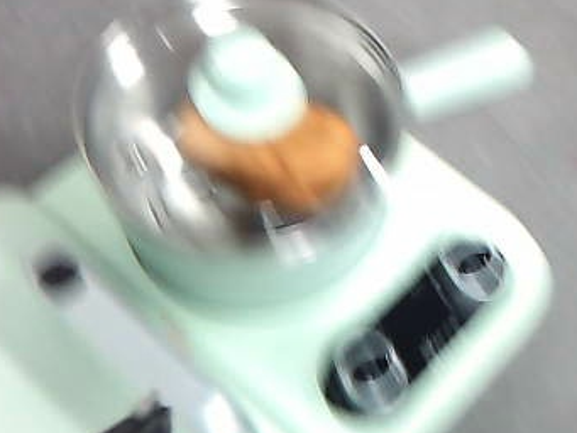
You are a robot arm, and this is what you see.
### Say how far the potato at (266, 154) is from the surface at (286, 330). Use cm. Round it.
approximately 11 centimetres

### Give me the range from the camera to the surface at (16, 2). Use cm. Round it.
approximately 60 centimetres

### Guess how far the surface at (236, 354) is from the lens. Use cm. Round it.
approximately 41 centimetres

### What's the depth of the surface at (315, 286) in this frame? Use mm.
approximately 399 millimetres

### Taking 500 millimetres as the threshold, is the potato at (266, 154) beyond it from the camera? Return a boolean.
false

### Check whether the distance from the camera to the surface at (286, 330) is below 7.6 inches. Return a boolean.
false

